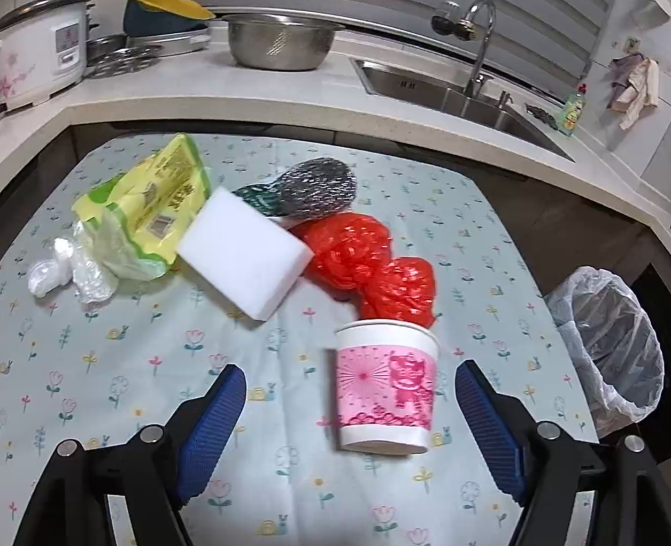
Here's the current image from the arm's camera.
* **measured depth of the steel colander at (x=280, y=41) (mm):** 534
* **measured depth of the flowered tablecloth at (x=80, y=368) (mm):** 200
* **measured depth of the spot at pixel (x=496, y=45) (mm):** 861
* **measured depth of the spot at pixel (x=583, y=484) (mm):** 52
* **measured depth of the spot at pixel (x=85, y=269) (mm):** 232
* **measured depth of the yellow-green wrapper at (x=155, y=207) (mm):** 272
